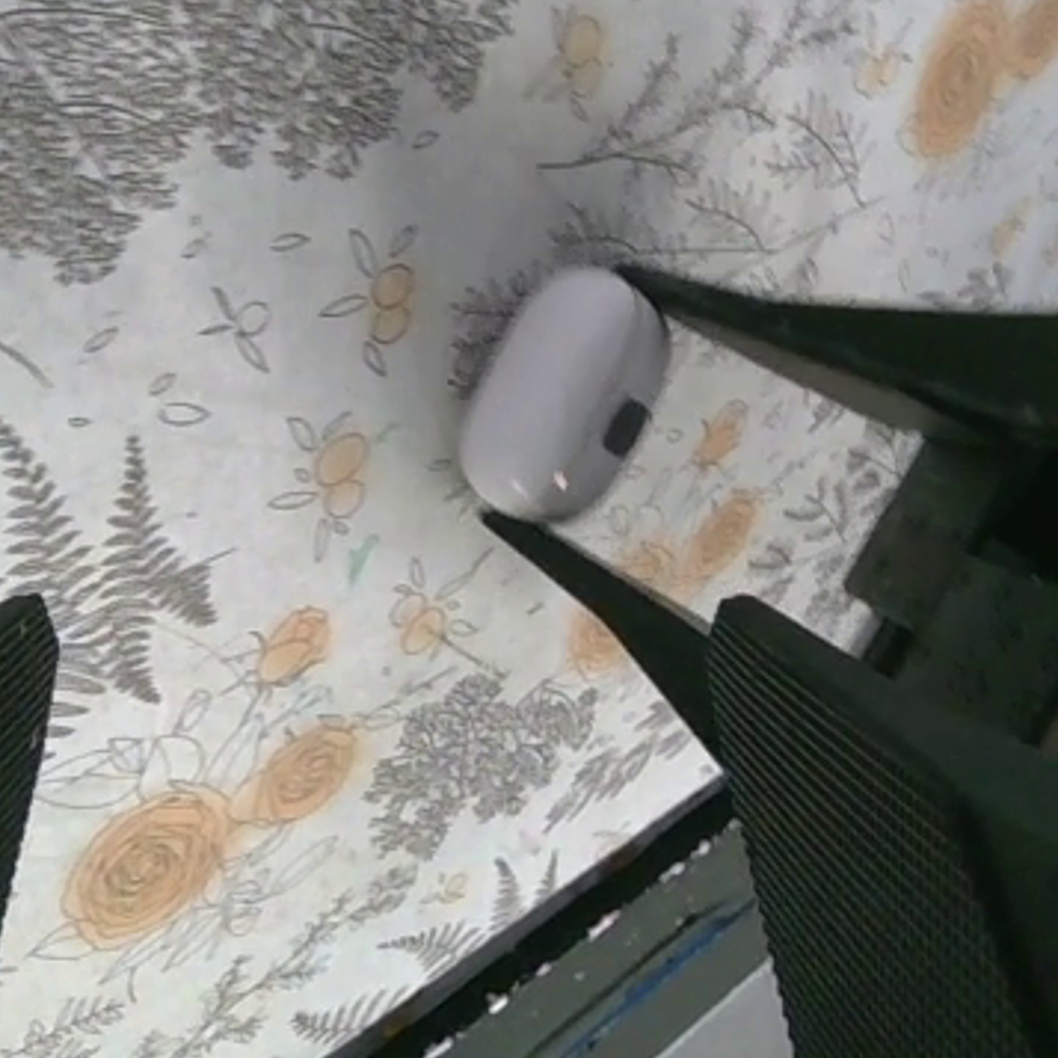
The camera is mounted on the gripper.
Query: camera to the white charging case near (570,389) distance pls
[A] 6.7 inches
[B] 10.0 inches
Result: B
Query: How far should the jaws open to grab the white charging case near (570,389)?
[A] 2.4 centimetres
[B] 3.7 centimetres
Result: B
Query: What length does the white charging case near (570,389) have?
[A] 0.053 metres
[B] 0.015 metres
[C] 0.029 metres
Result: A
